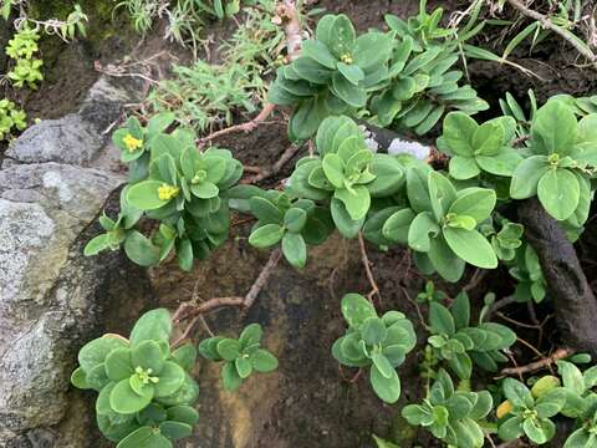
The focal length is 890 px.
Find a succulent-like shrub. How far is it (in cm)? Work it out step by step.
Location: (374, 344)
Edge pixels: (353, 294), (397, 400)
Size in the image = √((397 - 353)² + (400 - 294)²) = 115 px
True size ≈ 8.3 cm
Distance = focal length · true size / size in the image = 890 · 8.3 / 115 = 64.2 cm
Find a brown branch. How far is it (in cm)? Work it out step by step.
Location: (223, 301)
Edge pixels: (172, 344), (281, 255)
Size in the image = √((281 - 172)² + (344 - 255)²) = 141 px
True size ≈ 11.2 cm
Distance = focal length · true size / size in the image = 890 · 11.2 / 141 = 70.7 cm
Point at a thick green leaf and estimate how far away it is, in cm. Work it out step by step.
Location: (470, 247)
Edge pixels: (443, 229), (496, 264)
Size in the image = √((496 - 443)² + (264 - 229)²) = 64 px
True size ≈ 4.2 cm
Distance = focal length · true size / size in the image = 890 · 4.2 / 64 = 58.4 cm
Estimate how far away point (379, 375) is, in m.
0.644
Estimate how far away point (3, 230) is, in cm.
70.3
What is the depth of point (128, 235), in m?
0.659
